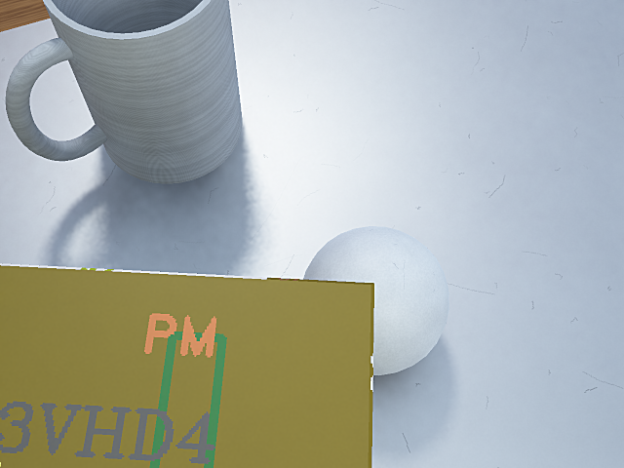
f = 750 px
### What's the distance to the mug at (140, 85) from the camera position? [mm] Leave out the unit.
326

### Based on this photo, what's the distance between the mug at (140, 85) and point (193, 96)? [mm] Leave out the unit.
27

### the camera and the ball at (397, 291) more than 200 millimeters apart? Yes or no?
Yes.

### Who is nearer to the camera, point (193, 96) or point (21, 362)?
point (21, 362)

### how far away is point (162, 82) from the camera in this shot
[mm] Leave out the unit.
327

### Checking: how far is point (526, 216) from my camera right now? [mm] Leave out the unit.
397

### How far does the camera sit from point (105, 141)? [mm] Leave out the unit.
389

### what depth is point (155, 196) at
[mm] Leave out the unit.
399

